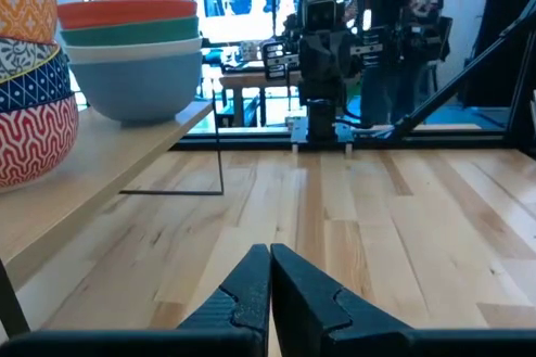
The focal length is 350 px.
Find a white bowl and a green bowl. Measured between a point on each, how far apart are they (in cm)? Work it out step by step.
White bowl: at (84, 54), depth ~ 35.0 cm
Green bowl: at (168, 30), depth ~ 34.6 cm
Gap across the image ~ 8.8 cm
Depth gap = 35.0 - 34.6 = 0.4 cm
Total distance = sqrt(gap across the image**2 + depth gap**2) = sqrt(8.8**2 + 0.4**2) = 8.8 cm
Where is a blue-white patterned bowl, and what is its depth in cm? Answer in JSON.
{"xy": [38, 87], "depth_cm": 22.0}
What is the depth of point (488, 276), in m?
0.356
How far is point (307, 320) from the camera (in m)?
0.067
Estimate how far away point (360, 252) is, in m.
0.409
